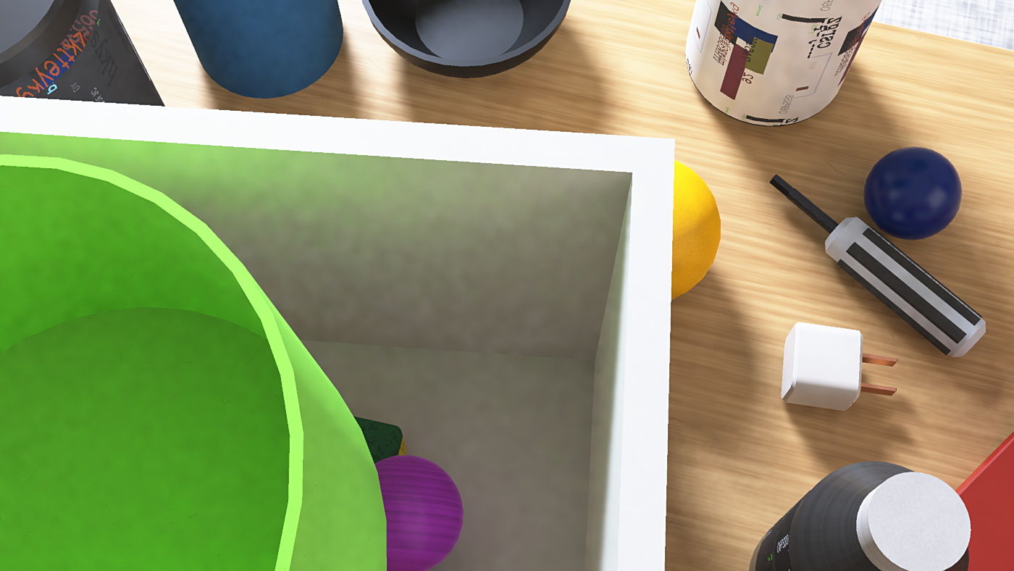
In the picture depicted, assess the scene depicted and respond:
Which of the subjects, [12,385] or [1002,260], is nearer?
[12,385]

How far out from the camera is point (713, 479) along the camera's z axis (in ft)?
1.57

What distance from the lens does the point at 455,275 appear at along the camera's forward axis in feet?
1.39

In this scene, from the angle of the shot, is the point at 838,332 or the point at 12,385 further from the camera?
the point at 838,332

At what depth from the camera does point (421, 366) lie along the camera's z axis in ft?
1.62

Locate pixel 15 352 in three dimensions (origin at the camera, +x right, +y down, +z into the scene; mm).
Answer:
(-155, 21, 375)

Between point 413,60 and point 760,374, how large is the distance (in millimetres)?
201

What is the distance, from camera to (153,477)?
13.92 inches

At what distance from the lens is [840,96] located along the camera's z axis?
0.55 meters

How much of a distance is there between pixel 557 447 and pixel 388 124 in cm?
18.4

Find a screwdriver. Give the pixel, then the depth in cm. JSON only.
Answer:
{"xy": [895, 279], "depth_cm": 49.1}

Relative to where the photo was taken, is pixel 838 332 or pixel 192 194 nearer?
pixel 192 194

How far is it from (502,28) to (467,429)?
0.19 metres

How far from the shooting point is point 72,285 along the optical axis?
35.8cm

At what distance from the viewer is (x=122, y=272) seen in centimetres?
35.0

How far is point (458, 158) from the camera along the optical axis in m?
0.34

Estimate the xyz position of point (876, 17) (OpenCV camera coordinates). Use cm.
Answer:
(40.1, -29.1, 128.8)

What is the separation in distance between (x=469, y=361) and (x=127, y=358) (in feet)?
0.54

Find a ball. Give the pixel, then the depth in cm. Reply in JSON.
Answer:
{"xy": [912, 193], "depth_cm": 48.7}
